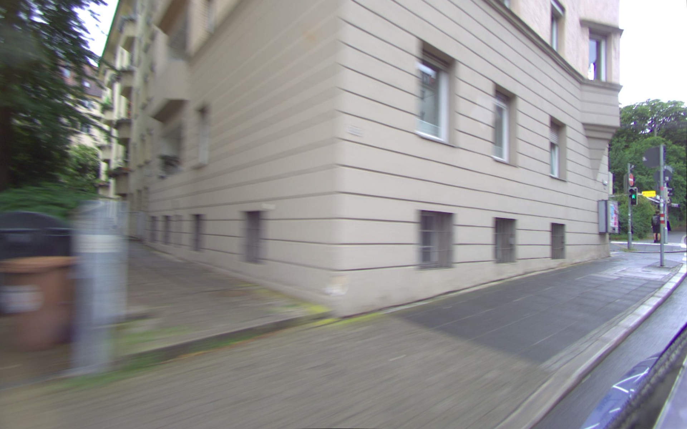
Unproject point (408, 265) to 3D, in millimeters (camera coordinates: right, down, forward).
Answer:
(2171, 1651, 11144)

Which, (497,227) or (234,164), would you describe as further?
(497,227)

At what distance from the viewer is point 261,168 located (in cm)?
643

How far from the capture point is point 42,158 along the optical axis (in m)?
16.8

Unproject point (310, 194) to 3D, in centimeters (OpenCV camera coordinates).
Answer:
(-41, -22, 514)

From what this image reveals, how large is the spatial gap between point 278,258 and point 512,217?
17.2ft

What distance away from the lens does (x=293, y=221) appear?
5.47 m

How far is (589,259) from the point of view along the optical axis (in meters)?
10.6

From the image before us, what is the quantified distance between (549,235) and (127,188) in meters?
22.0

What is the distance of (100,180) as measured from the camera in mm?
28815

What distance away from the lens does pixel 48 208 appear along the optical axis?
10062 millimetres

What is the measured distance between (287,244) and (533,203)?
6.12 meters

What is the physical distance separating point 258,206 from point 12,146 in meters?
16.0

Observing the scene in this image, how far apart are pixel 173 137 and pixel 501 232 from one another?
11311 mm

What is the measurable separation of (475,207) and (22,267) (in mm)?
6635

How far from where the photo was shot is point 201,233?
28.9ft

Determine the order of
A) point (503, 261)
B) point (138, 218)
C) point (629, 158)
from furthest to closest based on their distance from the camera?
point (629, 158) → point (138, 218) → point (503, 261)

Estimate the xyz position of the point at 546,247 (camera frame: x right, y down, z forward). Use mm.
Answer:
(5145, 877, 8786)

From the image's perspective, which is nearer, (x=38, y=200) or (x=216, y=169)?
(x=216, y=169)

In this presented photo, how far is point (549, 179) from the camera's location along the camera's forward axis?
903cm

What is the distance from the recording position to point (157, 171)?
42.0 ft

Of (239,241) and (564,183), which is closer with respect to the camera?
(239,241)

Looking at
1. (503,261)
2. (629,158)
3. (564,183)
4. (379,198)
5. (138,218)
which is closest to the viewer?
(379,198)
